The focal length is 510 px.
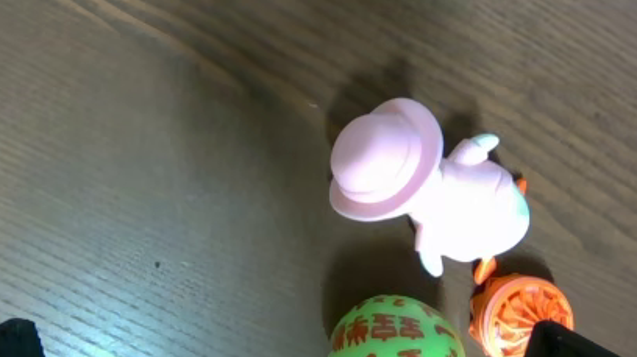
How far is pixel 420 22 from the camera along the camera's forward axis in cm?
29.7

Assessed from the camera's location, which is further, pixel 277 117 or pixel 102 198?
pixel 277 117

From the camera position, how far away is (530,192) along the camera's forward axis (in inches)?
12.28

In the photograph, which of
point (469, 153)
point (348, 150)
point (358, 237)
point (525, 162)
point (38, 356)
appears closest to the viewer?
point (38, 356)

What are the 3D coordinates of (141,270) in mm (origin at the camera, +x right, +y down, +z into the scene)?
(-93, 48, 260)

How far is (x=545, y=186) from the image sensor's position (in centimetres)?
31.4

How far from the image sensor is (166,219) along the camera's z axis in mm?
263

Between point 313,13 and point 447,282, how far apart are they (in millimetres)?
171

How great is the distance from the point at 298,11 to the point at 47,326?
0.214m

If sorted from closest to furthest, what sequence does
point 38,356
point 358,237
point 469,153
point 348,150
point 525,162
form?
1. point 38,356
2. point 348,150
3. point 469,153
4. point 358,237
5. point 525,162

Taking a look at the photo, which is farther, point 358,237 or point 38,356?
point 358,237

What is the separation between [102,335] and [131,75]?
137mm

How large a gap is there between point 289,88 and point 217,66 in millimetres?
41

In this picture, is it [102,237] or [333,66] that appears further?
[333,66]

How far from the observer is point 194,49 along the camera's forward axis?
26.8 cm

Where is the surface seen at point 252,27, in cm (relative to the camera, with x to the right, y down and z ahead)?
(-3.7, -8.3, 27.5)

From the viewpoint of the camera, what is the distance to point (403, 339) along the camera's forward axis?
9.08 inches

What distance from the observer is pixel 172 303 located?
0.864 ft

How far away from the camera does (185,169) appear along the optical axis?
266mm

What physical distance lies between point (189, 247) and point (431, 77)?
0.548ft

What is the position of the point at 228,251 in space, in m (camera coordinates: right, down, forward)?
(-0.049, 0.039, 0.270)

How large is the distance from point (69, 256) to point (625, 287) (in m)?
0.324

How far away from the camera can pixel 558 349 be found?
85mm
